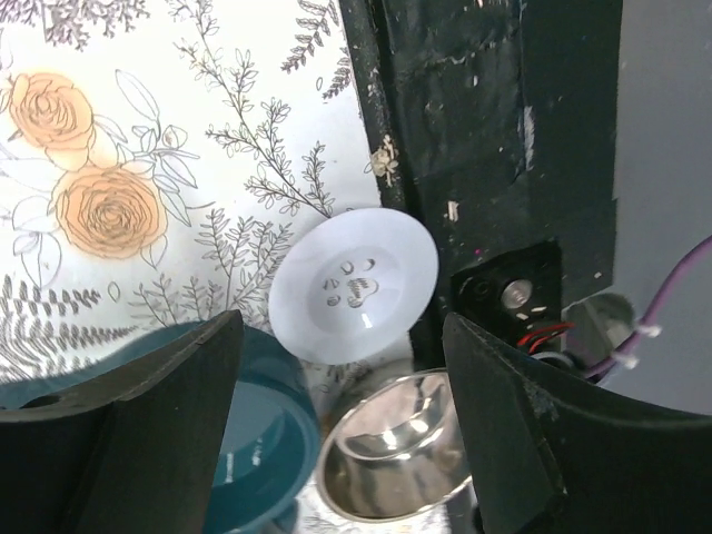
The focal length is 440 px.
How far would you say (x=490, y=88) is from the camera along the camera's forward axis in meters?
0.205

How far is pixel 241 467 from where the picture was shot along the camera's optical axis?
248mm

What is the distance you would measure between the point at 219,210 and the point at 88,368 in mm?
98

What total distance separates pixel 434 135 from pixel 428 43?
0.040 meters

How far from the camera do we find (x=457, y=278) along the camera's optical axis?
9.88 inches

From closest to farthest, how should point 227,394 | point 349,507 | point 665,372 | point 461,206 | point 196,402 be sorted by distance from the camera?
point 196,402, point 227,394, point 461,206, point 349,507, point 665,372

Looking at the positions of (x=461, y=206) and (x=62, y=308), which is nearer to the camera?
(x=62, y=308)

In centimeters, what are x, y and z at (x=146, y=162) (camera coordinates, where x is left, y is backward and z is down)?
(8.0, -17.3, -4.3)

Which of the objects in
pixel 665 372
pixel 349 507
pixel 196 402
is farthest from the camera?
pixel 665 372

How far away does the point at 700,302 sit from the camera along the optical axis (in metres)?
0.330

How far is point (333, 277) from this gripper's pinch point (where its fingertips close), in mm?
73

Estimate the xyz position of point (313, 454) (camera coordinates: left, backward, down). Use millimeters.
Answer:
(17, -221, 93)

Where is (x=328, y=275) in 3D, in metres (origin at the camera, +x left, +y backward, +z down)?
(0.009, -0.220, 0.002)

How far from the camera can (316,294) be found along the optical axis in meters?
0.222

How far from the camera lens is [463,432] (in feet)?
0.410

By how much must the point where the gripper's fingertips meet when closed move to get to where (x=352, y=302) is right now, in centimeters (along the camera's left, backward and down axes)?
(-0.4, -8.2, -0.2)

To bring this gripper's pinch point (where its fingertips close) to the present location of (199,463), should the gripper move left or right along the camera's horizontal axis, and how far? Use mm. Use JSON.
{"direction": "left", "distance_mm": 35}

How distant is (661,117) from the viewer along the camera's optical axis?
0.241 meters

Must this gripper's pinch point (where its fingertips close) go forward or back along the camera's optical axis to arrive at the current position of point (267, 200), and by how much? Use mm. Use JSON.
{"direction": "forward", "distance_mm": 45}

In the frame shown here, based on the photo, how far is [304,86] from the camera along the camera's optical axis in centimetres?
17.8

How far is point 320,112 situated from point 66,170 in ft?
0.337

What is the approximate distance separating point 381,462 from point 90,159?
23.9cm

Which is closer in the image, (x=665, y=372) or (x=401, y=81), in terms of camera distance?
(x=401, y=81)

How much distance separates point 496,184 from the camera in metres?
0.230

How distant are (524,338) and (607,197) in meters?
0.099

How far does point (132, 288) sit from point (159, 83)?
0.087m

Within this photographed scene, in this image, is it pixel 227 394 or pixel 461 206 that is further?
pixel 461 206
